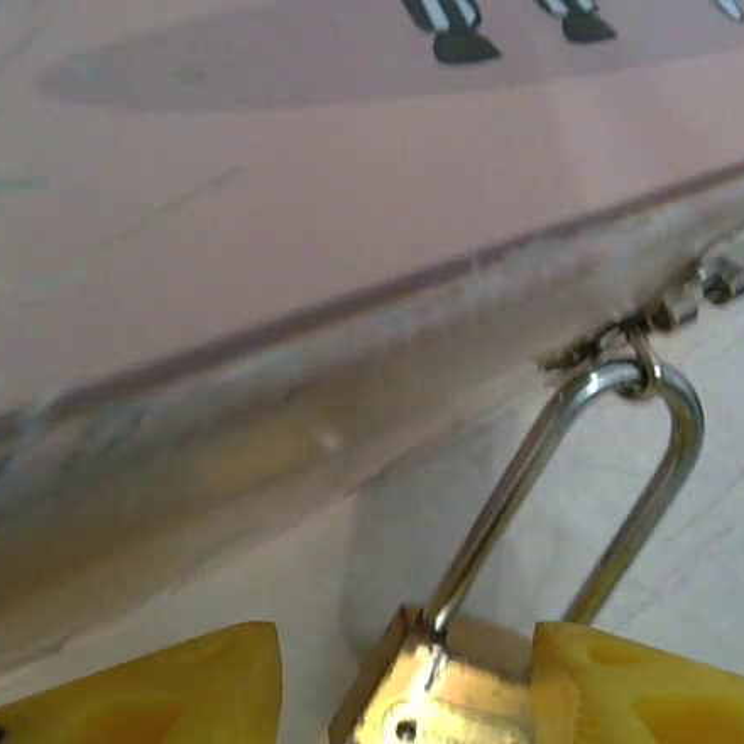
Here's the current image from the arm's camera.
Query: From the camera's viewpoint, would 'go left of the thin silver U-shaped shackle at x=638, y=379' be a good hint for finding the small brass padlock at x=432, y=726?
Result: Yes.
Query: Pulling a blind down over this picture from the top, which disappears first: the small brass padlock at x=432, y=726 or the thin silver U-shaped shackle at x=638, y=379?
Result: The thin silver U-shaped shackle.
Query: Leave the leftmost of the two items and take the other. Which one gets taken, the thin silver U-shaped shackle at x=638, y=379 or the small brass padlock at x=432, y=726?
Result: The thin silver U-shaped shackle.
